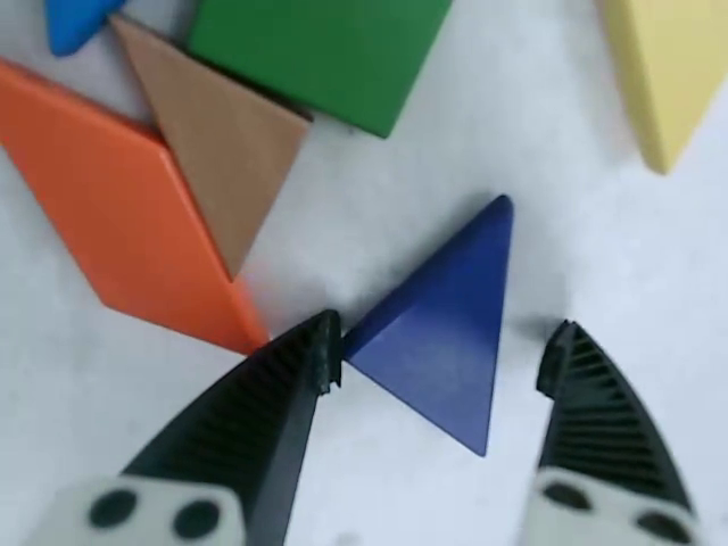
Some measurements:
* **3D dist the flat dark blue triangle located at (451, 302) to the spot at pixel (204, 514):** 2.5 inches
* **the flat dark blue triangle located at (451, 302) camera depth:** 4.4 inches
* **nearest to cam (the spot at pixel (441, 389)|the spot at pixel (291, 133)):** the spot at pixel (291, 133)
